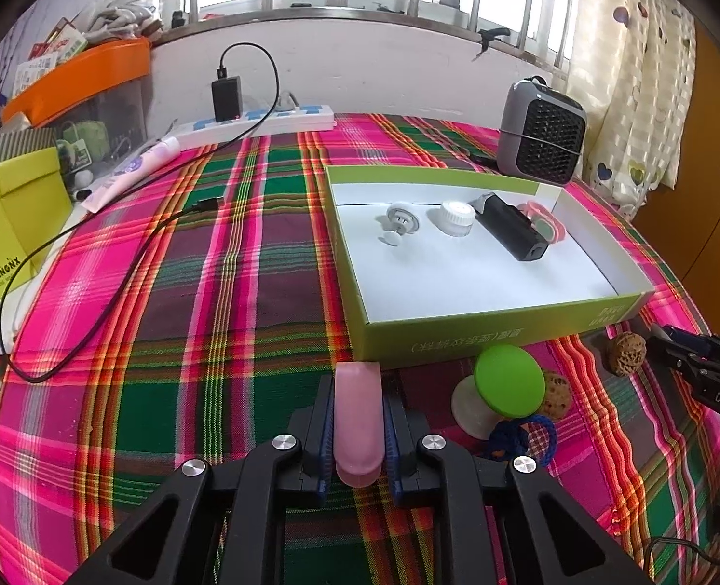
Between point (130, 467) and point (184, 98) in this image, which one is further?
point (184, 98)

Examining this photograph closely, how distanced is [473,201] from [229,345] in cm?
22.0

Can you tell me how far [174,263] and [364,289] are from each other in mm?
131

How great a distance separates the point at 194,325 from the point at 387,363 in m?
0.10

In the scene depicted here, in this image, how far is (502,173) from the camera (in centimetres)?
31.6

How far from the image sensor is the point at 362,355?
0.12 meters

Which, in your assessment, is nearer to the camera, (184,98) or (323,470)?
(323,470)

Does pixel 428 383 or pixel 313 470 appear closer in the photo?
pixel 313 470

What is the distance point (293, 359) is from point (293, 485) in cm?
7.6

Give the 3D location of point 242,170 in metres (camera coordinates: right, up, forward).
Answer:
(-0.121, 0.127, 0.272)

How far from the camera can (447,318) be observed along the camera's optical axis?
0.11 metres

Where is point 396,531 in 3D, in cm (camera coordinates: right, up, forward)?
(1.4, -9.0, 8.5)

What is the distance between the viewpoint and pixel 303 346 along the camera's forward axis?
0.14 m

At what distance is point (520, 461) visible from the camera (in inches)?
2.46

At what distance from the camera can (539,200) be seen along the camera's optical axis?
248mm

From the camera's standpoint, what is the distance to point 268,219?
0.685ft

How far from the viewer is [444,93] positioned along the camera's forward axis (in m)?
0.51
